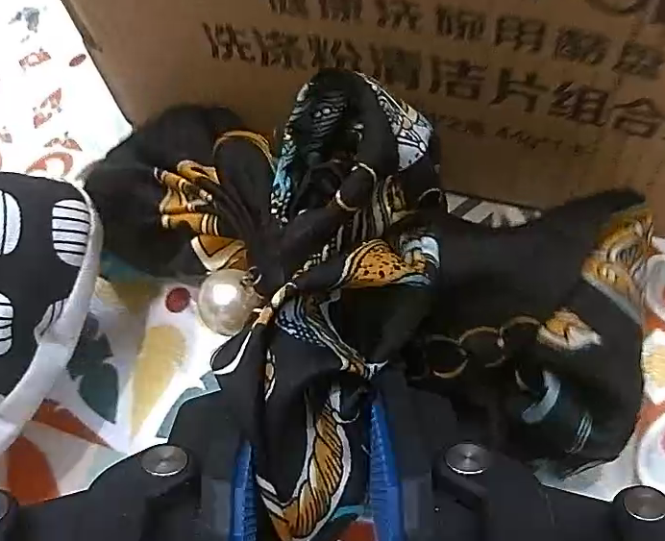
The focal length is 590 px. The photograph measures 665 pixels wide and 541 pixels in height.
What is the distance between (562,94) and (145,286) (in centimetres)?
13.2

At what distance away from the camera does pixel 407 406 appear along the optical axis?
0.312 feet

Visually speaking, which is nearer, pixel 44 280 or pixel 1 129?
pixel 44 280

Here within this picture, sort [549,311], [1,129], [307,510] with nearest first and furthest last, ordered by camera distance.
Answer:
[307,510] < [549,311] < [1,129]

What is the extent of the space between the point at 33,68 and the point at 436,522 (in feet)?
0.84

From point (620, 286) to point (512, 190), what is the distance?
0.152ft

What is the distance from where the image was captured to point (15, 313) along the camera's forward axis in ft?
0.40

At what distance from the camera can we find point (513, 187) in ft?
0.53

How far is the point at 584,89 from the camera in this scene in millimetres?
120

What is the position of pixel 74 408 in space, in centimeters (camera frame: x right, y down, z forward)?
(-7.6, 4.3, 16.3)

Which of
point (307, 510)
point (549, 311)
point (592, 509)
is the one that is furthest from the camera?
point (549, 311)

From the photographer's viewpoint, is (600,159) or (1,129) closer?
(600,159)

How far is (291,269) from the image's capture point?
11.0 centimetres

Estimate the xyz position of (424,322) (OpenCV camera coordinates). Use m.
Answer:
(0.017, 0.010, 0.110)

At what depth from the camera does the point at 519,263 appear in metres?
0.12

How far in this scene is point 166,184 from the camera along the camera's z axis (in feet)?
0.51

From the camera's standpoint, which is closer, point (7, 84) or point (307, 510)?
point (307, 510)

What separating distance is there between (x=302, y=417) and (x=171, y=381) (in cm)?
7.9

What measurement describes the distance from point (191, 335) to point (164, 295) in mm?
17

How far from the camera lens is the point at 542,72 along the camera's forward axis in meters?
0.12

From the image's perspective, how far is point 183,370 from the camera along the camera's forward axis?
6.54 inches

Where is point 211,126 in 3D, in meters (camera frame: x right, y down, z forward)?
(-0.035, -0.041, 0.165)
